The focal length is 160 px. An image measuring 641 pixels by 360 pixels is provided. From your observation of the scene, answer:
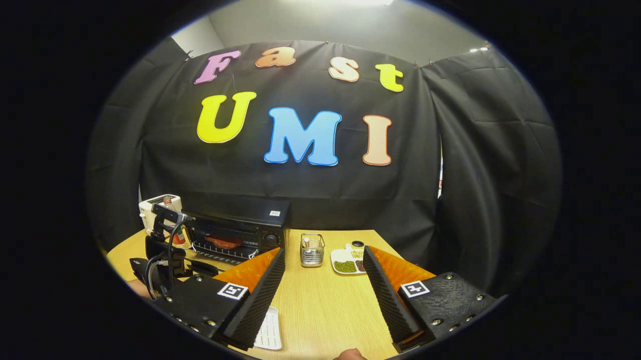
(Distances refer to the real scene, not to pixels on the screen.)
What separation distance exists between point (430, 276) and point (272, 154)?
70.7cm

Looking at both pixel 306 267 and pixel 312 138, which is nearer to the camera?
pixel 306 267

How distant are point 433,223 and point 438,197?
17.6 centimetres

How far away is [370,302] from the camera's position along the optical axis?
0.893 ft

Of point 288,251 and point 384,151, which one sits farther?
point 384,151

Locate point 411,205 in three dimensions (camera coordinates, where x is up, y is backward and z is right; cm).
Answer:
(-13.0, -75.9, 47.1)

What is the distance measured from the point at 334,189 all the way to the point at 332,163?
5.10 inches

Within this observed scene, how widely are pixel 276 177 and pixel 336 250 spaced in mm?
426

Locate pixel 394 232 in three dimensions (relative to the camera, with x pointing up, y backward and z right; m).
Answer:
(-0.295, -0.760, 0.380)

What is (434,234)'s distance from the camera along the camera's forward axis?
0.735 m

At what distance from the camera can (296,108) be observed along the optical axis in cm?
67.1

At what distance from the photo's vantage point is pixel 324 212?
2.373 feet

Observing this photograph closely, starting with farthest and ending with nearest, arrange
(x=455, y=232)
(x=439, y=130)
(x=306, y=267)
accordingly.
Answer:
(x=439, y=130) > (x=455, y=232) > (x=306, y=267)

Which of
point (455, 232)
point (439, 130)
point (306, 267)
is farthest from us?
point (439, 130)

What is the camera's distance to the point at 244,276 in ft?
0.280

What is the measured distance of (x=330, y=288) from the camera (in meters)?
0.333

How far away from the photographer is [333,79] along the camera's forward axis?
68.1cm

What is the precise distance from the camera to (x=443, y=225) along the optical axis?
680mm

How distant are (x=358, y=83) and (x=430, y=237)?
1.076 metres

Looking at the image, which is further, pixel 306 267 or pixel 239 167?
pixel 239 167

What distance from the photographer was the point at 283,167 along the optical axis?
0.690m

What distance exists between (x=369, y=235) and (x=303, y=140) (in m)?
0.573

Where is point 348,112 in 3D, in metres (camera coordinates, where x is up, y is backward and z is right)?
(0.388, -0.701, 0.125)
